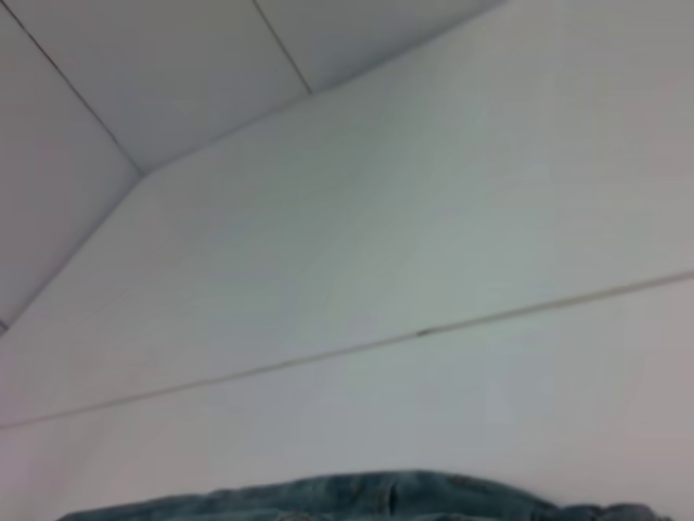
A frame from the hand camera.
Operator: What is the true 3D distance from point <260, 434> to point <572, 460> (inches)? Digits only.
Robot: 8.1
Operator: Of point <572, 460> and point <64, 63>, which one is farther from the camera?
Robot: point <64, 63>
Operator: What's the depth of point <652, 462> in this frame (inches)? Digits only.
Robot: 10.2
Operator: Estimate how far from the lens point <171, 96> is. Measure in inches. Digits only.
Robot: 40.6
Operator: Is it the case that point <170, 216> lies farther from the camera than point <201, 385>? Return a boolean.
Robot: true
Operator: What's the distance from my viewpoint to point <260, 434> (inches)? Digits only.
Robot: 16.4
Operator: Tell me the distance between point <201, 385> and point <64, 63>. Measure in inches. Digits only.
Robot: 28.8
